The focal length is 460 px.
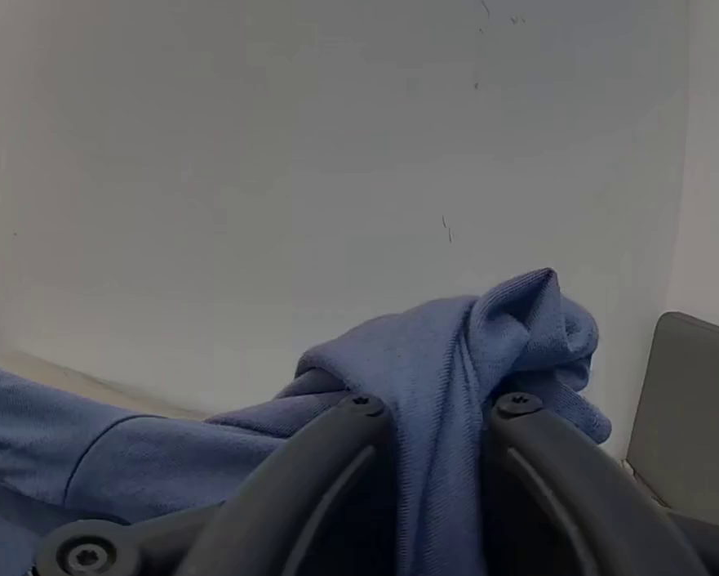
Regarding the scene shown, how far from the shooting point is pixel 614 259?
116.0cm

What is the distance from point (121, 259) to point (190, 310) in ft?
0.863

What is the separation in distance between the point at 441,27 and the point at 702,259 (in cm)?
96.2

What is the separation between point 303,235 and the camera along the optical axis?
1215mm

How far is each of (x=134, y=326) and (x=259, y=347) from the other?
0.396 m

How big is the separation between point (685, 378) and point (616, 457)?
0.393 m

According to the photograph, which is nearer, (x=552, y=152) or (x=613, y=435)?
(x=552, y=152)

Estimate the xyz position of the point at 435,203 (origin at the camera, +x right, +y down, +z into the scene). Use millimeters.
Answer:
(195, -218, 1174)

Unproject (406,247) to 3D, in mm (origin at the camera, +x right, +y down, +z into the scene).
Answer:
(120, -103, 1199)

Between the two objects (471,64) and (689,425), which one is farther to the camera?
(471,64)

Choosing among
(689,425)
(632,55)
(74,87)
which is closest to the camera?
(689,425)

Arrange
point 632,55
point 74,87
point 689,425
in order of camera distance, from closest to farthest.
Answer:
1. point 689,425
2. point 632,55
3. point 74,87

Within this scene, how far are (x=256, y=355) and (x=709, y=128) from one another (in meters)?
1.410

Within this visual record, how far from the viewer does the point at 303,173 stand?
1.188 metres

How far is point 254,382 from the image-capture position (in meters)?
1.294

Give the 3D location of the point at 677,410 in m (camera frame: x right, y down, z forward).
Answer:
(0.779, 0.357, 0.980)

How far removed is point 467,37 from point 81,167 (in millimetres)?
1206

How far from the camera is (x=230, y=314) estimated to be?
1267 mm

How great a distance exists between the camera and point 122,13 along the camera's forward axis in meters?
1.156

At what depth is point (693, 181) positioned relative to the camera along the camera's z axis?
104.9 centimetres

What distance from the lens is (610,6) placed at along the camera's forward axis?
1029 millimetres

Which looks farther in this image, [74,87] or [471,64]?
[74,87]

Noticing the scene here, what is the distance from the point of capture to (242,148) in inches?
46.88
